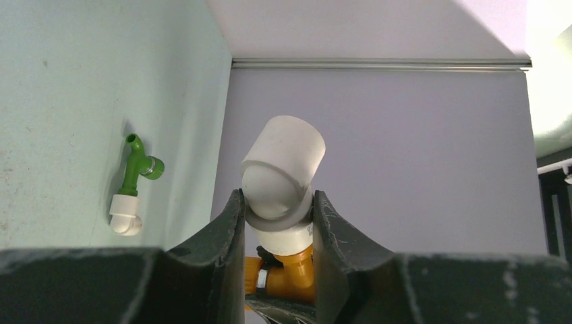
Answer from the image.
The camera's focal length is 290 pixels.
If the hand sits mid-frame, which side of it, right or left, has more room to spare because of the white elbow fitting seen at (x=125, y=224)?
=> right
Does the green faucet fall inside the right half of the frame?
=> no
